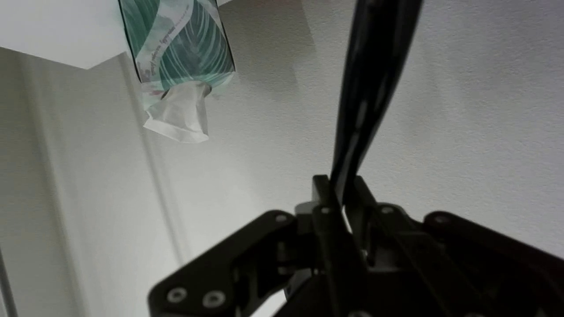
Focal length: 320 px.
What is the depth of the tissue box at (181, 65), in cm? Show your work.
Real size ≈ 11.3 cm
Endpoints: (137, 75), (232, 55)
Size in pixels = √((232 − 137)² + (75 − 55)²) = 97 px
Depth = focal length × real size / size in pixels = 320 × 11.3 / 97 = 37.3 cm
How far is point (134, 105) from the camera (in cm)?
77.2
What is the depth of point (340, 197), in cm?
15.2
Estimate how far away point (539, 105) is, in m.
0.54
